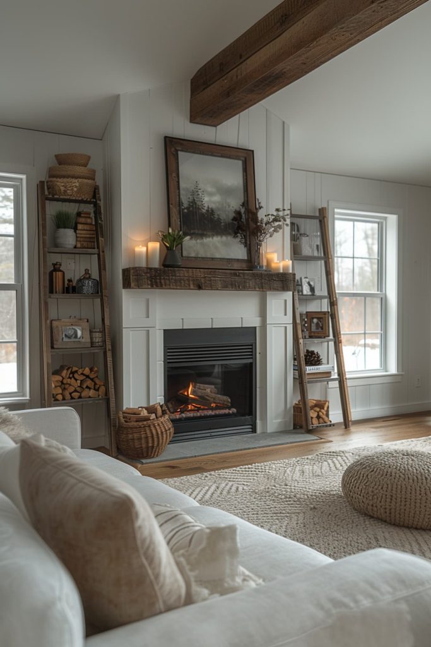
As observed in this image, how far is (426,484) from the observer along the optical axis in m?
2.79

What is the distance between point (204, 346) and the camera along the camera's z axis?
15.6 ft

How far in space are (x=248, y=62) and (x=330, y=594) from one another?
11.3 feet

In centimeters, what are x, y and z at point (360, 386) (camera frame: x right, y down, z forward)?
(155, 67, 607)

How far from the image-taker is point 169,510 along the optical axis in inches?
54.5

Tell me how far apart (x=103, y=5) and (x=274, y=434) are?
344cm

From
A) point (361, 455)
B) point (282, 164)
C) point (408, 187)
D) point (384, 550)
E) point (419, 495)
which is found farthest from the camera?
point (408, 187)

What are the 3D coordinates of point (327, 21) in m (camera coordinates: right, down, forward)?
(0.60, -1.62, 3.04)

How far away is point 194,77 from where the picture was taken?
4496 mm

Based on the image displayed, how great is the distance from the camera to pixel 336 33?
10.2 feet

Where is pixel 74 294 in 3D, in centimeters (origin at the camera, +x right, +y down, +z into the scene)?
(-109, -22, 442)

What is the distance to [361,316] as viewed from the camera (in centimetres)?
631

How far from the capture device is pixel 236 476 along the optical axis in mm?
3762

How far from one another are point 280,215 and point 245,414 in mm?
1783

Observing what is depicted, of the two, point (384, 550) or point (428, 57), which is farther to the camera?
point (428, 57)

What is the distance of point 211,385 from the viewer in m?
4.92

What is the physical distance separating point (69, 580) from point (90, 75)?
3.85 m

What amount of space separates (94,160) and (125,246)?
3.26 feet

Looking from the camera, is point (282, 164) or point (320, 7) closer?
point (320, 7)

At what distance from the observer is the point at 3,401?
14.5ft

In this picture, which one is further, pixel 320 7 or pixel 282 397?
pixel 282 397

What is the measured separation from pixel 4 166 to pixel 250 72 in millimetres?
2080

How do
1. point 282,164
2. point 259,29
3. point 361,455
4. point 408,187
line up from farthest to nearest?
point 408,187
point 282,164
point 361,455
point 259,29
